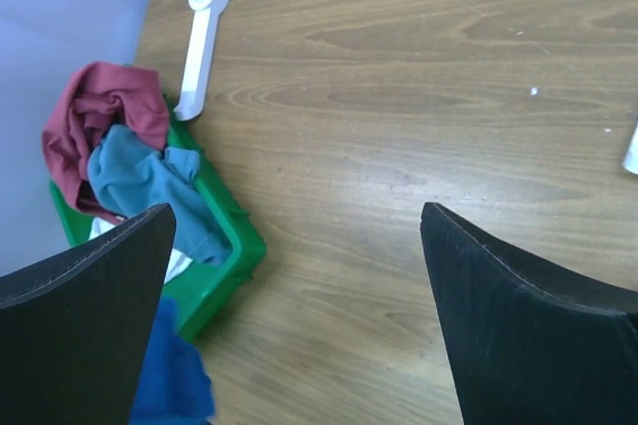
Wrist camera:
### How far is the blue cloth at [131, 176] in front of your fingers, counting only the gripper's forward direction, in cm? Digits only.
22.9

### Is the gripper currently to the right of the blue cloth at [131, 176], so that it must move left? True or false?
true

